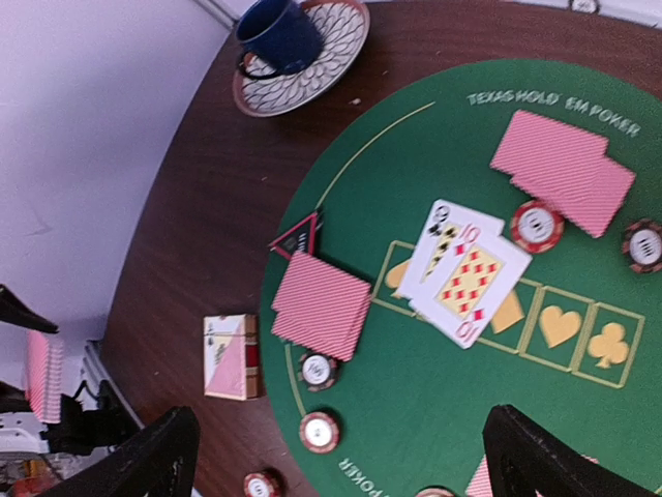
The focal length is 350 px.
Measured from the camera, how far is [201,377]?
1.286 ft

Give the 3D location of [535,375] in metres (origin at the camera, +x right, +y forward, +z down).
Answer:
(0.150, 0.223, 0.098)

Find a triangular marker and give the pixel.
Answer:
[298, 236]

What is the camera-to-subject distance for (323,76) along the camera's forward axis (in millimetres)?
397

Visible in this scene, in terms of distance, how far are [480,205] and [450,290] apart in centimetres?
7.5

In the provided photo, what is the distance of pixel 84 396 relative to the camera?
546mm

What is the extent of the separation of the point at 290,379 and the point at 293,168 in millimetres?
230

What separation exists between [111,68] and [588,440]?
77.2 cm

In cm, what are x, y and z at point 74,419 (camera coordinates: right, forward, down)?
(-38.4, 37.2, 25.6)

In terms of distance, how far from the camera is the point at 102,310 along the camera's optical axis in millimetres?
596

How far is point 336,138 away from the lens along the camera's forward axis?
0.371 m

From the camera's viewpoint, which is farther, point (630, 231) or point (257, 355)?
point (257, 355)

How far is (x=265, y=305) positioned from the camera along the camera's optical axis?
364 mm

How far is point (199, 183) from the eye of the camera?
18.97 inches

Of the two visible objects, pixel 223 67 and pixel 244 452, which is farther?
pixel 223 67

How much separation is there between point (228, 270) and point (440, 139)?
0.279 m

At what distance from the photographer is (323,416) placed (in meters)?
0.290

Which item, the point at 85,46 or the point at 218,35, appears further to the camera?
the point at 218,35
